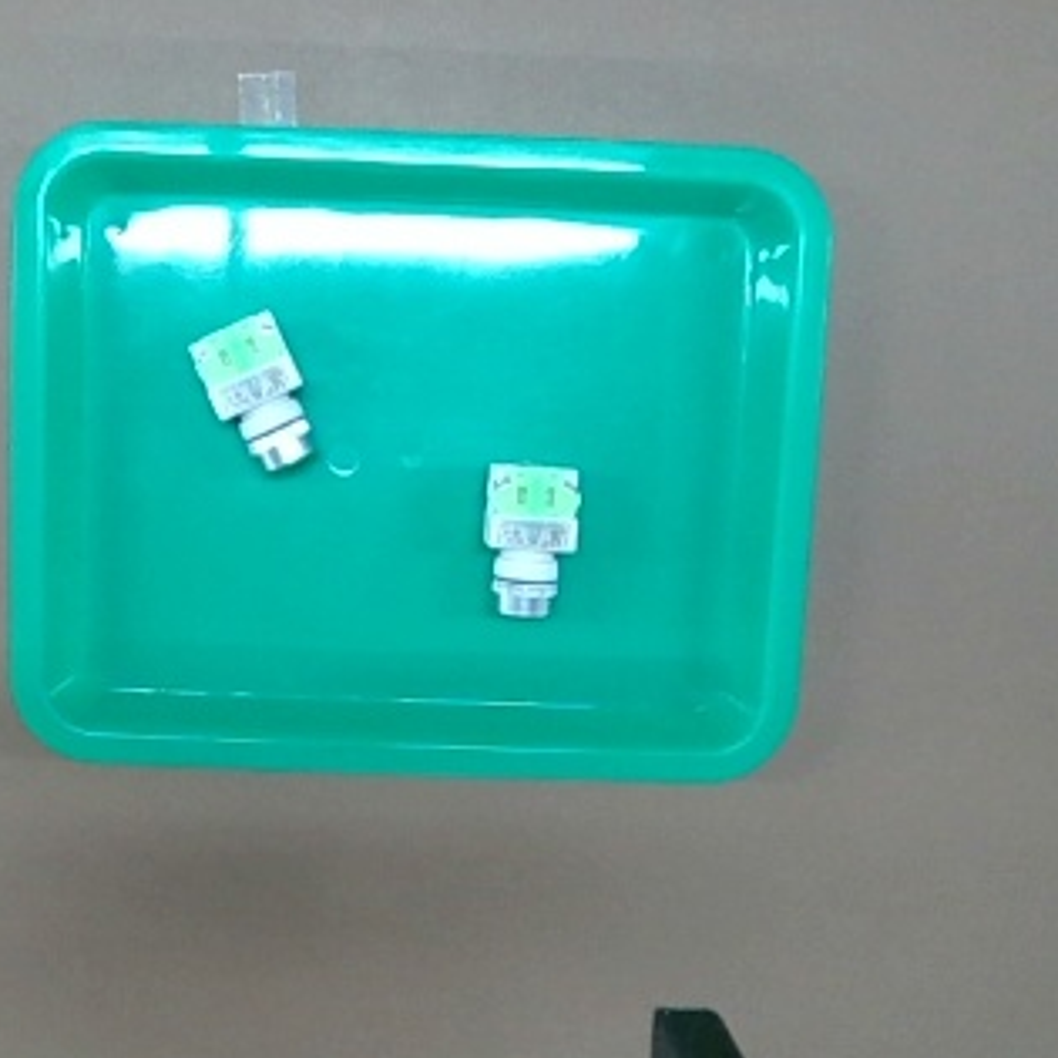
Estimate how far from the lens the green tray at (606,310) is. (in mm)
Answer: 556mm
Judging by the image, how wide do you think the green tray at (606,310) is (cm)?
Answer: 32.7cm
